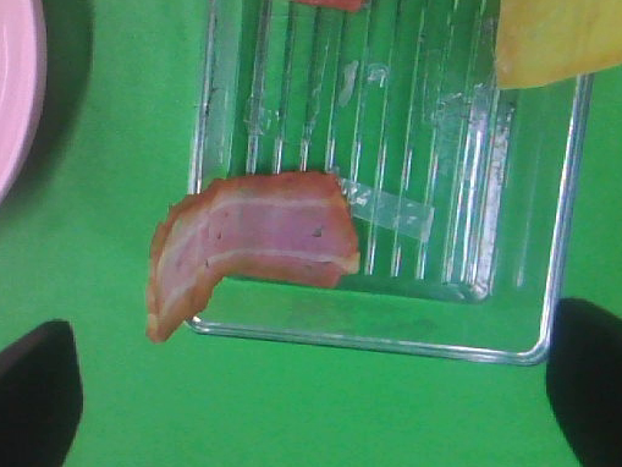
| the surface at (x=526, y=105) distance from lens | 25.5 cm |
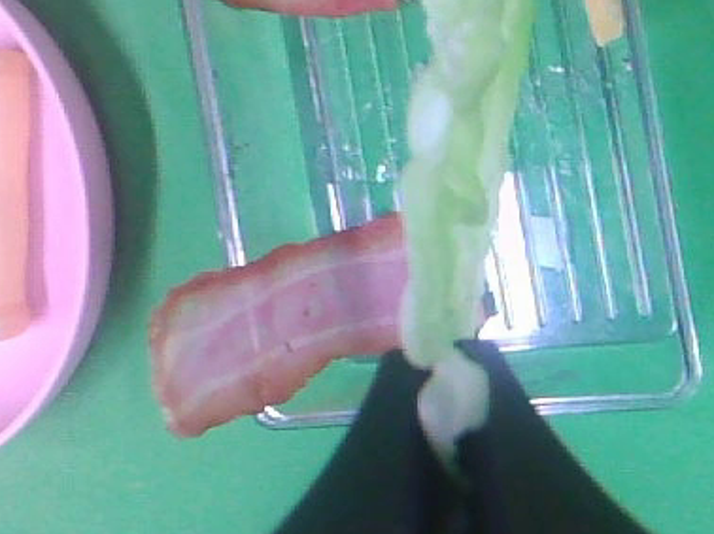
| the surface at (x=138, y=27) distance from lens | 34.9 cm |
